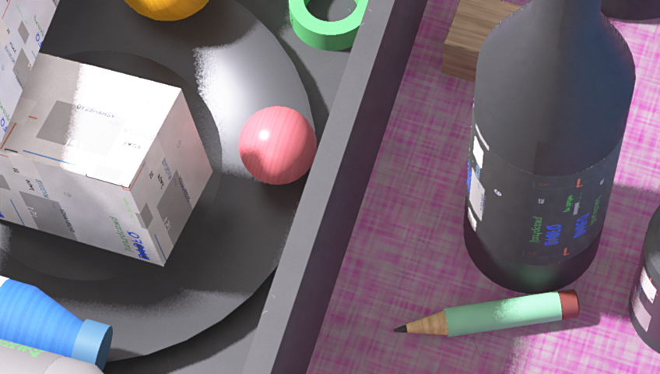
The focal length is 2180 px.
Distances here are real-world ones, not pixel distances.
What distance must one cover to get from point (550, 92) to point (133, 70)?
0.33 meters

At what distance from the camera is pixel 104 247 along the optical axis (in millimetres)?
1175

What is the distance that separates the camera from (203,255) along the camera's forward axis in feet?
3.91

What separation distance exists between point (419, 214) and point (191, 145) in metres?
0.14

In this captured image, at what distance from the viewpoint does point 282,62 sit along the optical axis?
123.5cm

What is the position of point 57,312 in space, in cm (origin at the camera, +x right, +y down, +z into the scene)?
(-14.2, 6.5, 113.2)

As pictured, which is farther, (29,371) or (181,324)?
(181,324)

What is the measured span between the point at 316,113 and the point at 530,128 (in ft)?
0.79

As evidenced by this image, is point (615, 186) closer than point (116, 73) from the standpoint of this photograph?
No

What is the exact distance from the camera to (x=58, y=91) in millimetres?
1142

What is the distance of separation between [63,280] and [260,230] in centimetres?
11.1

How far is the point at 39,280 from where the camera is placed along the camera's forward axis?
1.19 m

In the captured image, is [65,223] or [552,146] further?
[65,223]

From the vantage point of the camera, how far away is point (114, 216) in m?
1.14

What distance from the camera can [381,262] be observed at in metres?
1.20

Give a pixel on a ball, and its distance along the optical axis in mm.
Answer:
(277, 145), 1170 mm

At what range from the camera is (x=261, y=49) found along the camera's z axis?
1240mm

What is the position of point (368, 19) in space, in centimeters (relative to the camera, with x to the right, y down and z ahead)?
(2.0, -8.7, 112.9)
